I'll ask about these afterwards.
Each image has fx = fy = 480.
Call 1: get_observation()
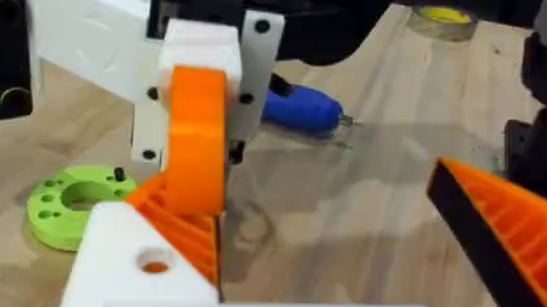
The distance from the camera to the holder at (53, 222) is 13.5 inches.
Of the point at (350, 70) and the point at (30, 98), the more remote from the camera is the point at (350, 70).
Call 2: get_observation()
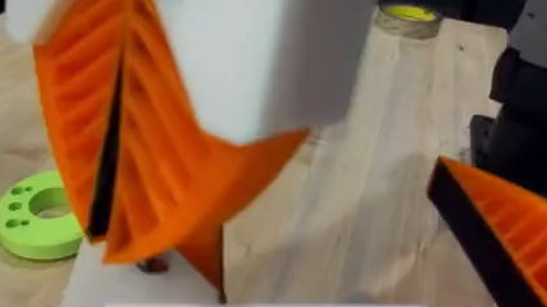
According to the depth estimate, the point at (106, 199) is 5.1 inches from the camera.
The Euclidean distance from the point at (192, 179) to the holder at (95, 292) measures 2.5 inches.
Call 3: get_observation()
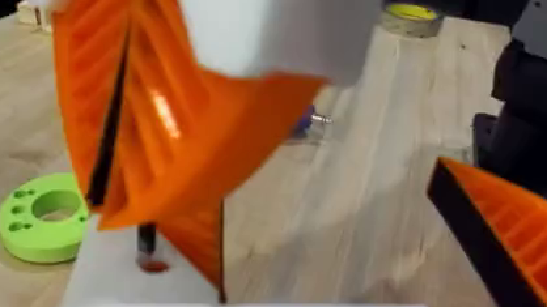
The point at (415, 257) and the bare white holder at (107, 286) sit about 12.8 inches from each other.
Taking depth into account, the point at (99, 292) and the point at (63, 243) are 9.7 inches apart.
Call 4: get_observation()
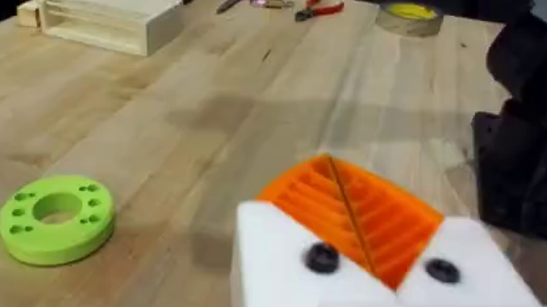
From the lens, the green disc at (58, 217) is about 14.7 inches away.
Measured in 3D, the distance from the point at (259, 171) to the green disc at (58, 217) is 7.4 inches.
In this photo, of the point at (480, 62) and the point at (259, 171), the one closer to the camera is the point at (259, 171).
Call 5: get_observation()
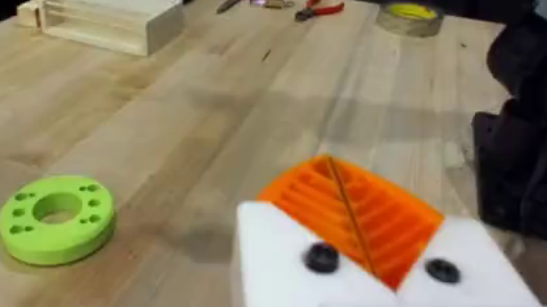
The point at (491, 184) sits 18.7 inches from the camera.
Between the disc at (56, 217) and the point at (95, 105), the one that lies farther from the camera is the point at (95, 105).
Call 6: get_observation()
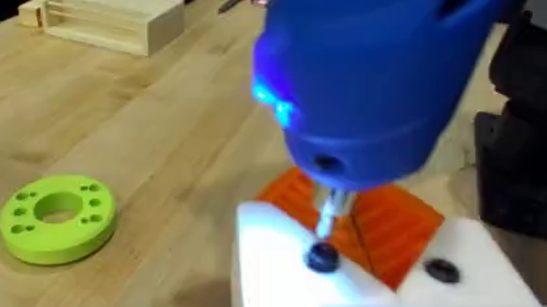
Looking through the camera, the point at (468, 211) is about 18.0 inches away.
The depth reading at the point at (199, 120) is 20.8 inches.
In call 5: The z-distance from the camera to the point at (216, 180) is 17.5 inches.
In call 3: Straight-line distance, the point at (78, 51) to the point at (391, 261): 12.6 inches.
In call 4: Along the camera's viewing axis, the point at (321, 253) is 4.7 inches out.
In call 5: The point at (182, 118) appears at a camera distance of 20.8 inches.
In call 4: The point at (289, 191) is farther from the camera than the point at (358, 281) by 1.5 inches.
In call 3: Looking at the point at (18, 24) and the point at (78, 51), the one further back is the point at (18, 24).
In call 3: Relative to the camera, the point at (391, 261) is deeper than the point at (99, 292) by 11.0 inches.
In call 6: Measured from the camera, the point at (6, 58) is 23.7 inches away.
